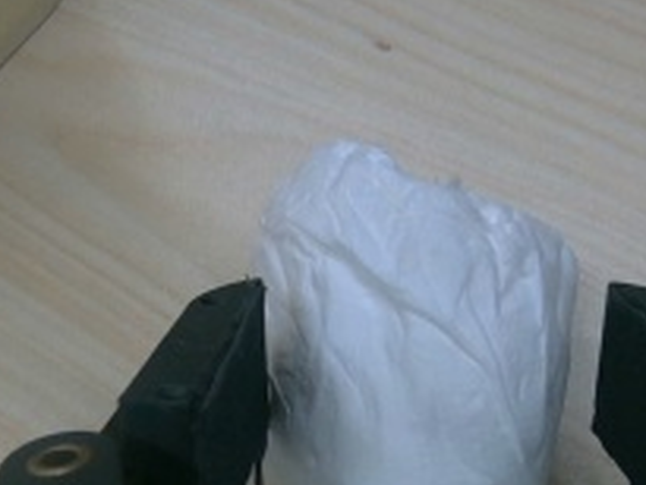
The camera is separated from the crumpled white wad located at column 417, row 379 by 8.1cm.
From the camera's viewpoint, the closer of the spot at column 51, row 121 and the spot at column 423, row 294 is the spot at column 423, row 294.
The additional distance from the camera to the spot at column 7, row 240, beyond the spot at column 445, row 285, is 6.1cm.
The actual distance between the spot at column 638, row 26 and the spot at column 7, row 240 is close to 14.9cm.
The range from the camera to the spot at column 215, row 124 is 15.6cm.
